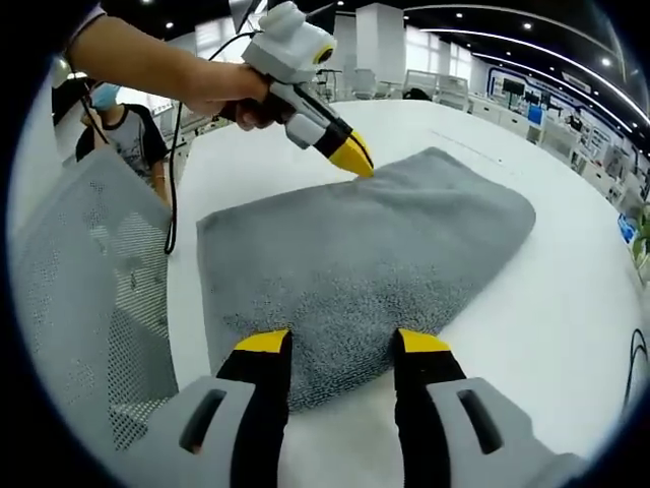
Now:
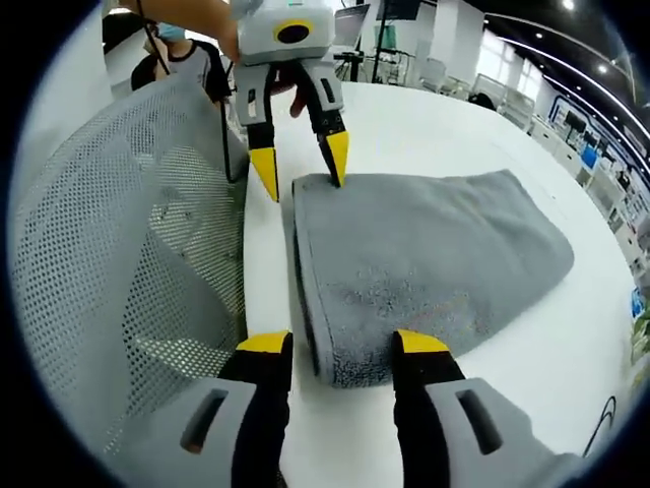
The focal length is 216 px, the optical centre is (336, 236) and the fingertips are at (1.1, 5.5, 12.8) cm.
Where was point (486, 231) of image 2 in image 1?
[417, 213]
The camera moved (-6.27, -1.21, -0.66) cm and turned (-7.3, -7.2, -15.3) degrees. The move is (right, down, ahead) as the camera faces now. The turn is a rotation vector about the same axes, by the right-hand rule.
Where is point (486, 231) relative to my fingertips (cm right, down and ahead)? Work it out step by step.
Same point in image 1: (417, 213)
Lens distortion: too large to triangulate
Depth by eye ≈ 18.3 cm
Right of the camera ≈ 15.6 cm
Down from the camera ≈ -0.5 cm
From the fingertips = (right, down, depth) - fingertips = (15.6, -0.5, 18.3) - (1.1, 5.5, 12.8) = (14.5, -6.0, 5.5) cm
Is that point where the fingertips would close? no
